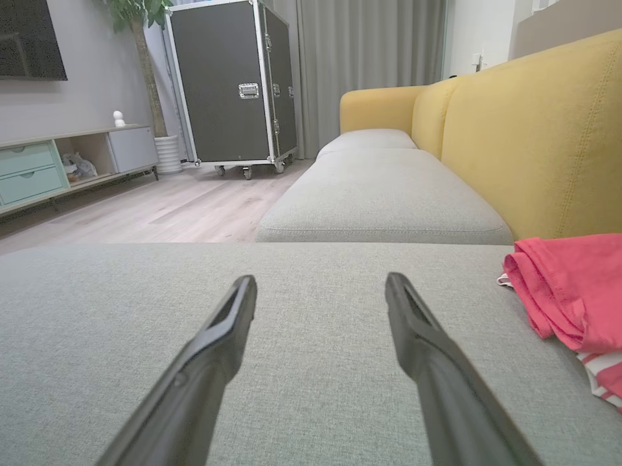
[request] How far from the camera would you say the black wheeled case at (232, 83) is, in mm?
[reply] ~2552 mm.
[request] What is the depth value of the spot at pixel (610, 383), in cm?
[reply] ~19.3 cm.
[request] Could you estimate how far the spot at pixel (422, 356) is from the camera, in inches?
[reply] ~3.0 in.
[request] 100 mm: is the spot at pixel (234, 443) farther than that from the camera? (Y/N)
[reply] Y.
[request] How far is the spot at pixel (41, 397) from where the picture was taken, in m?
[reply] ~0.231 m.
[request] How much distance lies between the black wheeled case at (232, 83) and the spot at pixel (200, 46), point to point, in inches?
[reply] ~13.4 in.
